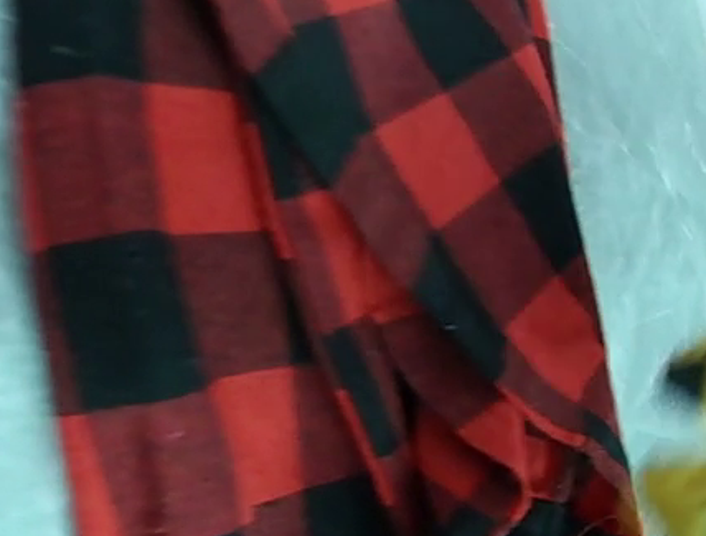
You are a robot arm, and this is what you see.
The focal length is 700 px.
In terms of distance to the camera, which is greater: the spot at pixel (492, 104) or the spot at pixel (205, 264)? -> the spot at pixel (492, 104)
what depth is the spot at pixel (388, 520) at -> around 21.3 centimeters
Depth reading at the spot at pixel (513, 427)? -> around 20.4 centimeters
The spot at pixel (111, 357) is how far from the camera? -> around 16.0 centimeters
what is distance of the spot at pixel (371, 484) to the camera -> around 21.1 centimeters
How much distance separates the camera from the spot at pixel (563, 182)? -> around 24.5 centimeters
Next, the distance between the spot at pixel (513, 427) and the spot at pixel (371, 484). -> around 4.8 centimeters
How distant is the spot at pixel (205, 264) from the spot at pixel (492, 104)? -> around 11.8 centimeters
